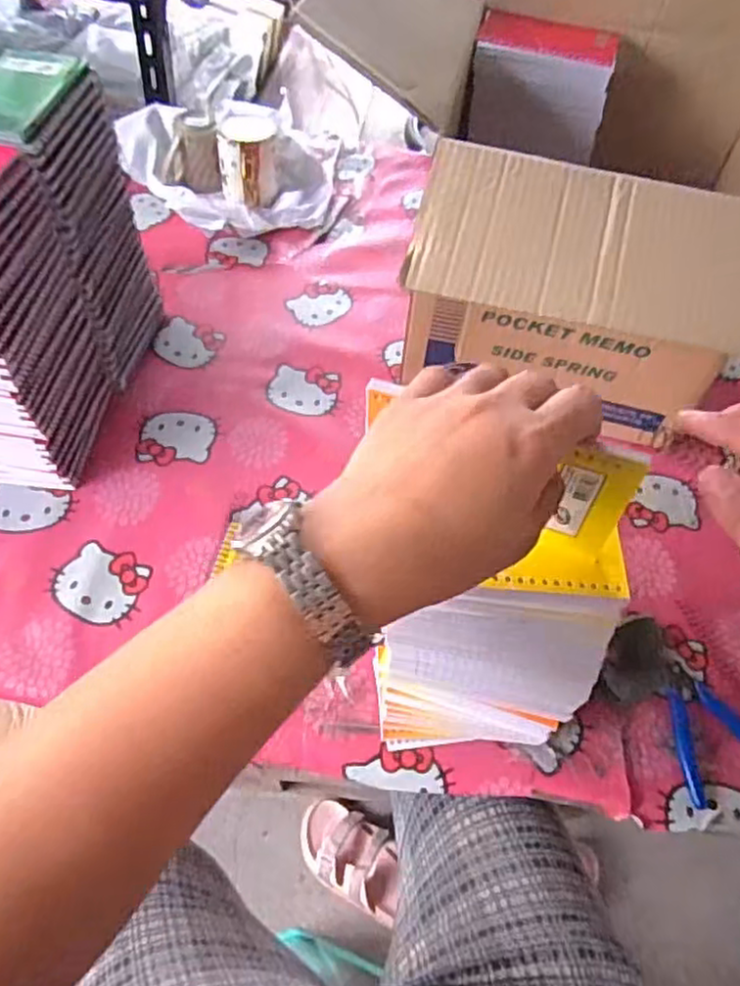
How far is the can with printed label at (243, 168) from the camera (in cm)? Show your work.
Opposite edges: (248, 115), (249, 209)
Physical span ~ 12.8 cm
Span in the image = sqrt((249 - 248)**2 + (209 - 115)**2) = 94 px
Focal length ~ 680 px
Depth = focal length * physical span / span in the image = 680 * 12.8 / 94 = 92.6 cm
